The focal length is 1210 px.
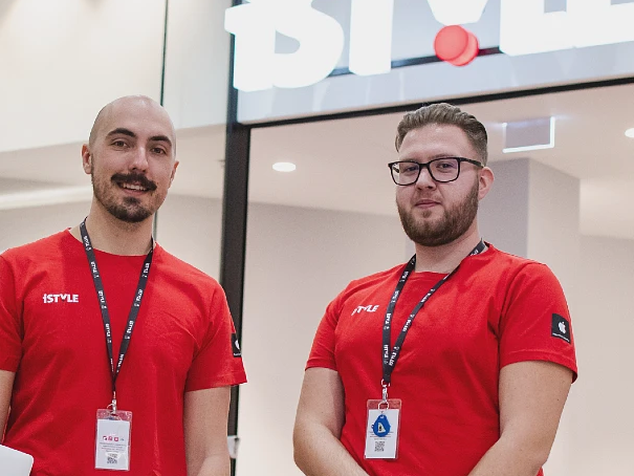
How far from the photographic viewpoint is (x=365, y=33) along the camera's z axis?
5.41 m

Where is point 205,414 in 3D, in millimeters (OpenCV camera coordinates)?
(-220, 350, 2377)

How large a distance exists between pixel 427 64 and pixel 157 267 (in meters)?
3.17

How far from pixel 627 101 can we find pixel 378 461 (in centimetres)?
408

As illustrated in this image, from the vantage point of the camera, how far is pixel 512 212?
695cm

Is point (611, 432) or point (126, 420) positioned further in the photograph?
point (611, 432)

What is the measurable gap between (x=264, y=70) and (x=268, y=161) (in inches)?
59.8

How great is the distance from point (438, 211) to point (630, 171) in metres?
5.44

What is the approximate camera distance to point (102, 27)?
578 centimetres

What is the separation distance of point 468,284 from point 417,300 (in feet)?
0.33

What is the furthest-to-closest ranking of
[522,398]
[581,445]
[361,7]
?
[581,445] → [361,7] → [522,398]

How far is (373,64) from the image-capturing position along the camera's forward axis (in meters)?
5.40

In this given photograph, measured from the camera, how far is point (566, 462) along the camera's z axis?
692 centimetres

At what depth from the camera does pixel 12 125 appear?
5765mm

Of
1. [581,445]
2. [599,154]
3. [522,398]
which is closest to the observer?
[522,398]

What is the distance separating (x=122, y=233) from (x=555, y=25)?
3.11 m

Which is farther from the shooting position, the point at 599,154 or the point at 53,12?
the point at 599,154

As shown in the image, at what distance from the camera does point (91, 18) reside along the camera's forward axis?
581 cm

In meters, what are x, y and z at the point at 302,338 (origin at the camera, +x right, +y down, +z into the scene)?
(-0.10, 0.68, 8.13)

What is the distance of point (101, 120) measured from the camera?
2452mm

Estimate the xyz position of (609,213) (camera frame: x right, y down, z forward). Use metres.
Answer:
(2.03, -0.17, 8.49)

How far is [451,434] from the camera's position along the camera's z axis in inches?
83.3
